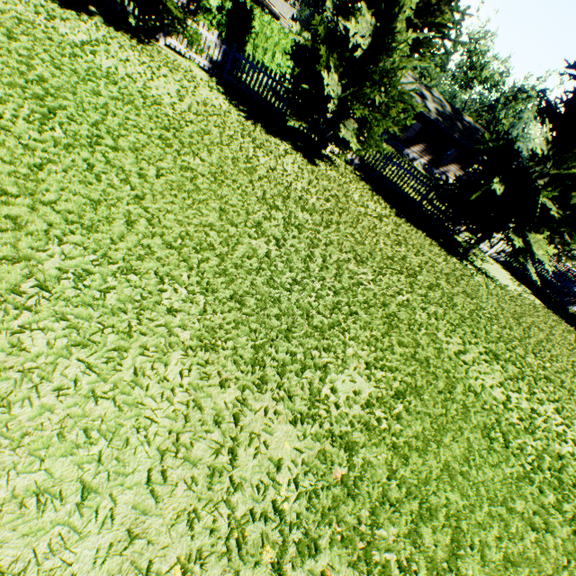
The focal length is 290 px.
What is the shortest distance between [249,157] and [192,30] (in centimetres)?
723

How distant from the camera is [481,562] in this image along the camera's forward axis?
265cm

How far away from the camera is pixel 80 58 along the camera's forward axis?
20.2ft

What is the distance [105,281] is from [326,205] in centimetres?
583

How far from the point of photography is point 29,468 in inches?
65.5

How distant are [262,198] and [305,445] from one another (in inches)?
182

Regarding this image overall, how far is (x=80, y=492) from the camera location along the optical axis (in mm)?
1740

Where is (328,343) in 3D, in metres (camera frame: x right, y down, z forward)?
(0.53, 0.72, 3.75)

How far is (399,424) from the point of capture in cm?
345

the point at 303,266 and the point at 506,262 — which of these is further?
the point at 506,262

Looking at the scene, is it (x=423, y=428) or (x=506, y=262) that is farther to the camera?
(x=506, y=262)

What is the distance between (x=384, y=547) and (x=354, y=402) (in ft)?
4.11

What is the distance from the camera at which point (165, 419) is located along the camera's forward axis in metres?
2.24

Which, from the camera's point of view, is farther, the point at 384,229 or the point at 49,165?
the point at 384,229

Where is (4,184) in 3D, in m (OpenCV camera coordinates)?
(-2.90, -1.05, 2.95)

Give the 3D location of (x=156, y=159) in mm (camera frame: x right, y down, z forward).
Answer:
(-2160, -2101, 4719)

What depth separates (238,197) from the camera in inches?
208

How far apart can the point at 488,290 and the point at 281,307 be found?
9.32 meters

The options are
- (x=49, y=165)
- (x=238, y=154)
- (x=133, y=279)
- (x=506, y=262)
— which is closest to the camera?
(x=133, y=279)

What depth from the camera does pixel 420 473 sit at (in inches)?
121

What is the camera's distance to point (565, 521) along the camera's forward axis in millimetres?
3705

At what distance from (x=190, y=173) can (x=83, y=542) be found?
16.2 feet

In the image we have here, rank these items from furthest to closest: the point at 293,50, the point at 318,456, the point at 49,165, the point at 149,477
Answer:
1. the point at 293,50
2. the point at 49,165
3. the point at 318,456
4. the point at 149,477
